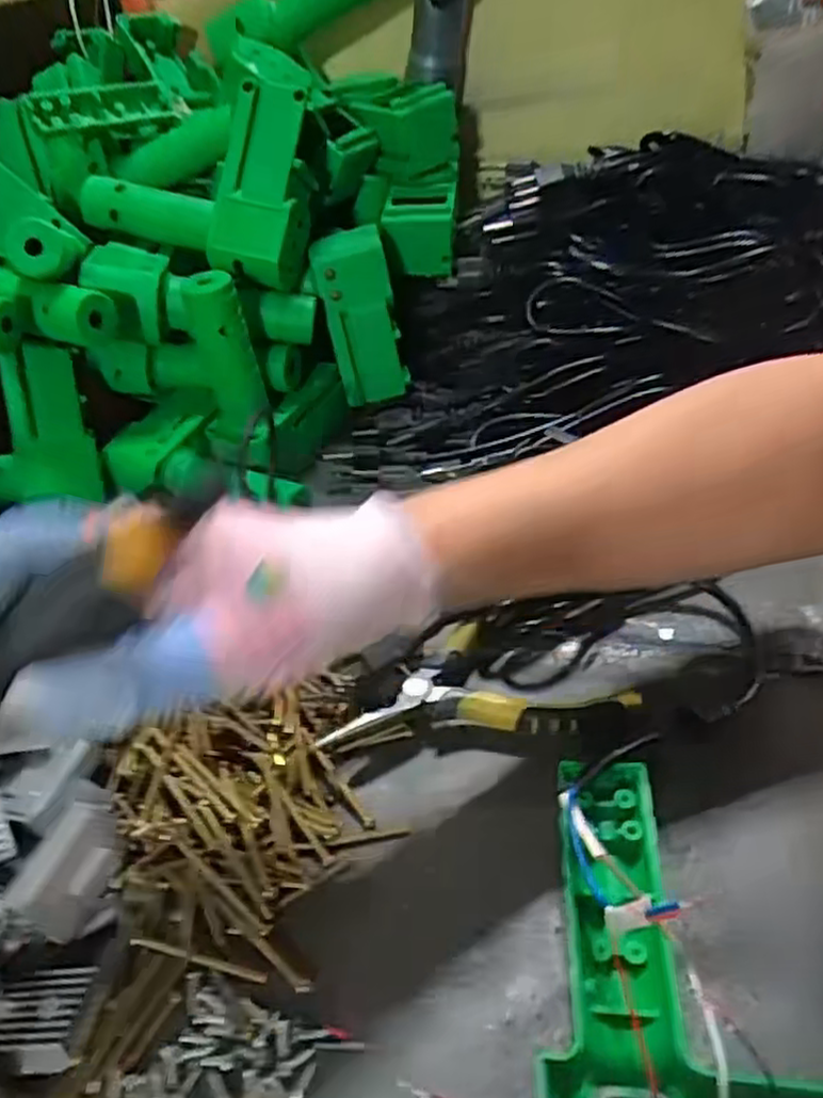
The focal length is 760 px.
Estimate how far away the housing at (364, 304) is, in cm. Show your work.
Edge pixels: (341, 230), (375, 402)
Physical size ≈ 12.5 cm
Apparent size = √((375 - 341)² + (402 - 230)²) = 175 px
Depth = focal length · physical size / apparent size = 760 · 12.5 / 175 = 54.3 cm
